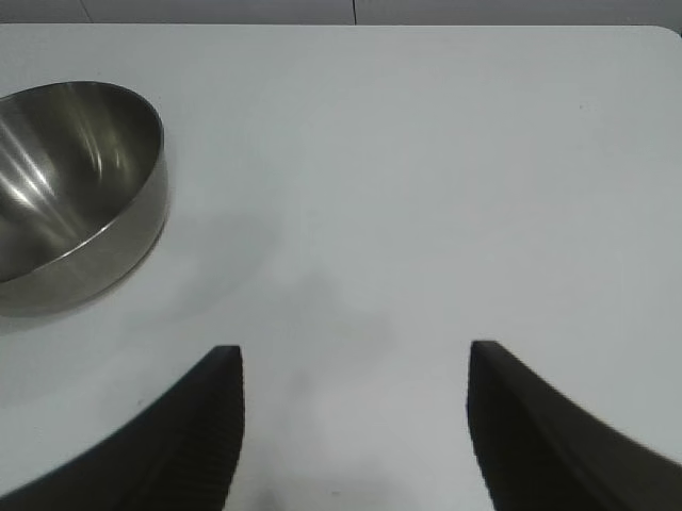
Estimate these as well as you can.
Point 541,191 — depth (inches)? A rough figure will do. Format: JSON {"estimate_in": 16}
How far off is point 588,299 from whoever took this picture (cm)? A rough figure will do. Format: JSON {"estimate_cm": 33}
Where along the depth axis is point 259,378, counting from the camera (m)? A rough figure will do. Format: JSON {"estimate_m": 0.31}
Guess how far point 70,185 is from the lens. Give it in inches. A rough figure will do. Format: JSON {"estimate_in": 17}
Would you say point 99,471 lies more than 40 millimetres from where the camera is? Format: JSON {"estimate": true}
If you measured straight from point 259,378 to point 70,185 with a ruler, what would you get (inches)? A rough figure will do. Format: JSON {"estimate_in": 9}
